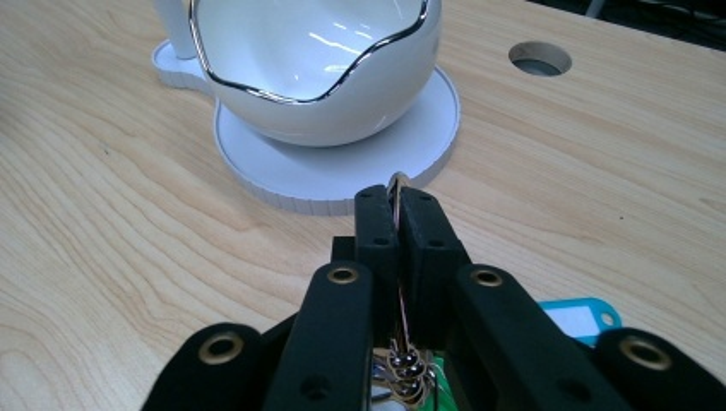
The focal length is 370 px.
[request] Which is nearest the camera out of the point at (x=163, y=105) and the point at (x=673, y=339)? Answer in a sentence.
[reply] Between the point at (x=163, y=105) and the point at (x=673, y=339), the one more in the foreground is the point at (x=673, y=339).
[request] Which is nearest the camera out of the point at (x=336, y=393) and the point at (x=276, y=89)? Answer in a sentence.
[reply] Between the point at (x=336, y=393) and the point at (x=276, y=89), the one more in the foreground is the point at (x=336, y=393).
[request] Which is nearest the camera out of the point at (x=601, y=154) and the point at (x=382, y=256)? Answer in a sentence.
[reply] Between the point at (x=601, y=154) and the point at (x=382, y=256), the one more in the foreground is the point at (x=382, y=256).
